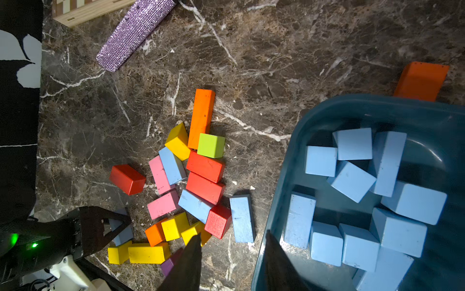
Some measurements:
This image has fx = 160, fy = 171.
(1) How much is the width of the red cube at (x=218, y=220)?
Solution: 3.3 centimeters.
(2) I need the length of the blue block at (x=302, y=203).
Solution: 6.3 centimeters.
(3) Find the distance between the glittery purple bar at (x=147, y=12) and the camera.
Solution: 26.7 centimeters.
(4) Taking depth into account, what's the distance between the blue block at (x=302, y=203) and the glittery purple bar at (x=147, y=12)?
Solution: 35.9 centimeters.
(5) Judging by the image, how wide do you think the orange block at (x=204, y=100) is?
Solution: 3.1 centimeters.
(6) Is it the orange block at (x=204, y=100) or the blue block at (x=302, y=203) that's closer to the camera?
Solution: The blue block.
